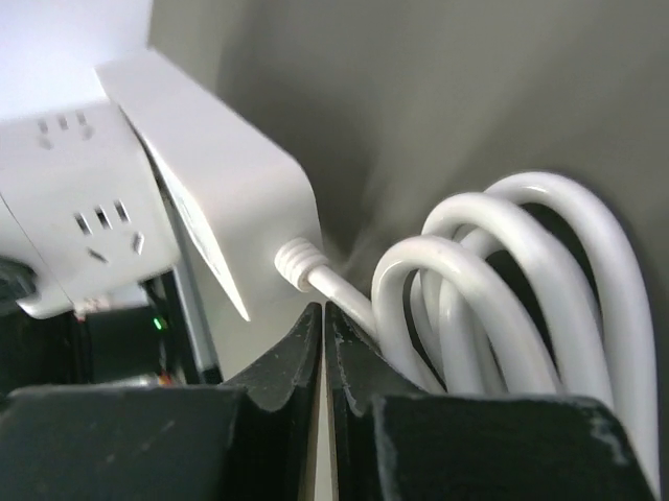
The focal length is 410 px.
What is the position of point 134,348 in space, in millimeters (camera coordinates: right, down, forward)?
(-158, 74, 321)

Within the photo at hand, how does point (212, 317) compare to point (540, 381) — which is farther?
point (212, 317)

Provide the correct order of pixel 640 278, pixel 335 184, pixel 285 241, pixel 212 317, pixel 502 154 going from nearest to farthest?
pixel 640 278 < pixel 502 154 < pixel 285 241 < pixel 335 184 < pixel 212 317

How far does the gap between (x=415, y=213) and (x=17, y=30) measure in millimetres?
485

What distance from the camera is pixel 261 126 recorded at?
7.75 inches

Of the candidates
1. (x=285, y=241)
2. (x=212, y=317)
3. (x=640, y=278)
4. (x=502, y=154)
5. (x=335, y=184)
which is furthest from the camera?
(x=212, y=317)

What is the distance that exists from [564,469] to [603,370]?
2.07 inches

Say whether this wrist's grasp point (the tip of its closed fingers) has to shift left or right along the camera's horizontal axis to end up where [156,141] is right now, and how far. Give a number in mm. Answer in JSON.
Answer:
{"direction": "left", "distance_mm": 53}

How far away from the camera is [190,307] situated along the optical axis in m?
0.318

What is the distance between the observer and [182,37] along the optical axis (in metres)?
0.289

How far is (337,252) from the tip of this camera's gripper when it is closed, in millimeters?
22

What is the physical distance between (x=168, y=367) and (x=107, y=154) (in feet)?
0.836

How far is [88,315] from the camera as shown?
31.6 cm

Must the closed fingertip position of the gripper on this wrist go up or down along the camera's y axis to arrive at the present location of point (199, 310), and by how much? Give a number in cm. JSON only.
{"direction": "down", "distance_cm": 2.3}

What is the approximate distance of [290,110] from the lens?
0.173 meters

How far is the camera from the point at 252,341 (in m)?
0.226

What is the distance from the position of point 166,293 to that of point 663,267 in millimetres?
339

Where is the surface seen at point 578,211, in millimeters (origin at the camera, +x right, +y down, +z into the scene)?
(46, -8, 76)

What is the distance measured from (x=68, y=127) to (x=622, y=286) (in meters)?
0.176

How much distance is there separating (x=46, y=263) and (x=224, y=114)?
78 mm

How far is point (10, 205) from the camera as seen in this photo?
0.123 m

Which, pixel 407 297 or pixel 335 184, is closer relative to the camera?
pixel 407 297

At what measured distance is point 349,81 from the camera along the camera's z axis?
0.457 ft

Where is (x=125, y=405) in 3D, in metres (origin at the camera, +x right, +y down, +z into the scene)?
(-0.017, 0.012, 0.033)

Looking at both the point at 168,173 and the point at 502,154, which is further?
the point at 168,173

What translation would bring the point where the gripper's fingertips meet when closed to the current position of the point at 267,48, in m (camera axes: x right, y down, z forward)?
(-0.027, -0.114, 0.038)

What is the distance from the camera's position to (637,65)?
0.237 feet
